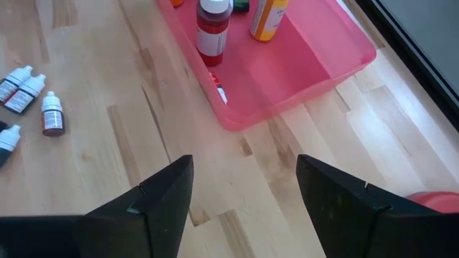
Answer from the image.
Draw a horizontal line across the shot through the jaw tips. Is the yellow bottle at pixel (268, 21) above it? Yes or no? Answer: Yes.
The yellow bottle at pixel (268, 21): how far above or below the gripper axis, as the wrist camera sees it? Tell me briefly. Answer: Jog 78 mm up.
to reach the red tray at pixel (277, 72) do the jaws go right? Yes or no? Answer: Yes.
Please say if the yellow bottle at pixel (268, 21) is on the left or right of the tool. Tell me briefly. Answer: Right, I think.
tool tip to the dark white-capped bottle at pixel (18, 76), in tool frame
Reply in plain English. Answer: 232 mm to the left, 21 mm up and 151 mm forward in the gripper frame.
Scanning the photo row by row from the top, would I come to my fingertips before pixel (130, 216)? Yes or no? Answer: Yes.
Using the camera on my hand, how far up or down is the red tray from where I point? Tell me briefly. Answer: Should be 16 mm up.
